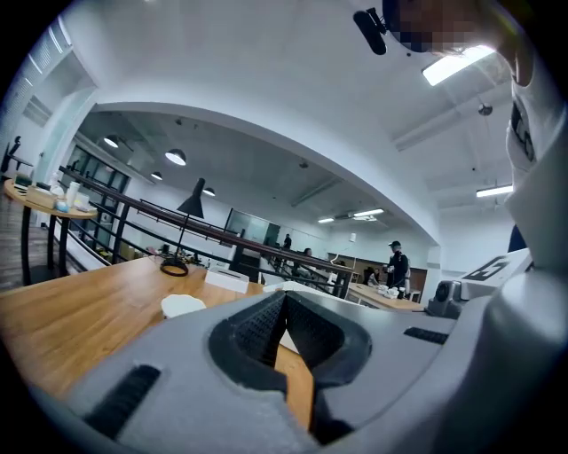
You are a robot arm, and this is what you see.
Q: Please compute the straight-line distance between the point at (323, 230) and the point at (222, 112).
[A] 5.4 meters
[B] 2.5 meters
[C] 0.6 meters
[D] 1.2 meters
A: [A]
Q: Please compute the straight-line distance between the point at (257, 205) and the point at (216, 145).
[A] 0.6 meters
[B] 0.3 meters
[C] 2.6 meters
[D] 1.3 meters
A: [C]
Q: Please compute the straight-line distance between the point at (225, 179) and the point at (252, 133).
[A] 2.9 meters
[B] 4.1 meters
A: [B]
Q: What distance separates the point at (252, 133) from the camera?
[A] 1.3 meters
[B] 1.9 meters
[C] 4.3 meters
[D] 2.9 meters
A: [A]
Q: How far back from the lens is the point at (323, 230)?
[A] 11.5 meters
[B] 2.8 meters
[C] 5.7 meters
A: [C]
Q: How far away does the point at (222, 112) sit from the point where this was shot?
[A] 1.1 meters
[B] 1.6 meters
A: [A]
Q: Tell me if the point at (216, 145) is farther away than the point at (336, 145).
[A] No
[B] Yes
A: [B]
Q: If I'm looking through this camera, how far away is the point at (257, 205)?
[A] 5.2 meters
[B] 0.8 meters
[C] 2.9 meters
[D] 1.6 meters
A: [A]
